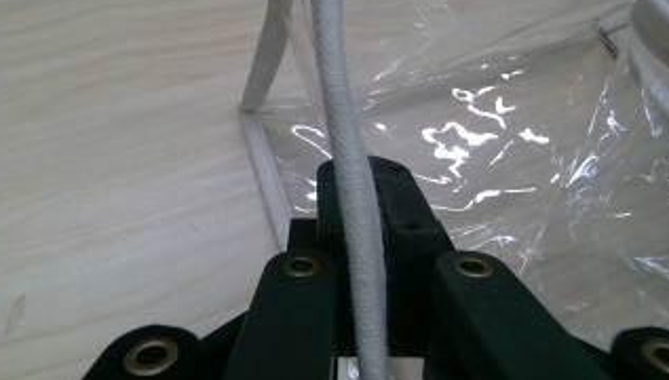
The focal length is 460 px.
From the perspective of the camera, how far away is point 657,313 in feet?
0.75

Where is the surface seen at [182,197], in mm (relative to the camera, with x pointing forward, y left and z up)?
(228, 77, -4)

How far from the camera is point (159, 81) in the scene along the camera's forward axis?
0.26 meters

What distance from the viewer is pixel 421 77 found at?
0.898 ft

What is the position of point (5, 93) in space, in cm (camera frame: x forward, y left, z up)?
(24.3, 18.3, 5.3)

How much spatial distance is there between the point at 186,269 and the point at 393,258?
0.507ft

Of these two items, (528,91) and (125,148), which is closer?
(125,148)

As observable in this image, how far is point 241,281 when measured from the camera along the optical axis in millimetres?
214

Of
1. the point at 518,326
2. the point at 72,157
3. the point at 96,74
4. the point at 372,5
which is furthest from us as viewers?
the point at 372,5

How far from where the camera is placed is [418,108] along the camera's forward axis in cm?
26.2

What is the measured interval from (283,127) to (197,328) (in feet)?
0.37

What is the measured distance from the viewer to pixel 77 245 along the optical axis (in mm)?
213

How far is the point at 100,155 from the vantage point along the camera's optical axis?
0.765 ft

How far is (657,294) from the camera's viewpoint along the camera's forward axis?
0.759 feet

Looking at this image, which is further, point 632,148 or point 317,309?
point 632,148

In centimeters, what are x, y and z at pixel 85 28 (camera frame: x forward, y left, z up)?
(26.8, 15.2, 9.8)

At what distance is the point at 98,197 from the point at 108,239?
0.02 metres

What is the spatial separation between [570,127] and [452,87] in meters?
0.07

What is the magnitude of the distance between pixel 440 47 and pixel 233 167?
0.495 feet

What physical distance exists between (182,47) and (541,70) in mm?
222

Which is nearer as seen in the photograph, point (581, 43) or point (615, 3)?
point (581, 43)

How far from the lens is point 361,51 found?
279mm

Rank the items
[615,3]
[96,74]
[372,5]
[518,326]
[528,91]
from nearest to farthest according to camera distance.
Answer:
[518,326]
[96,74]
[528,91]
[372,5]
[615,3]
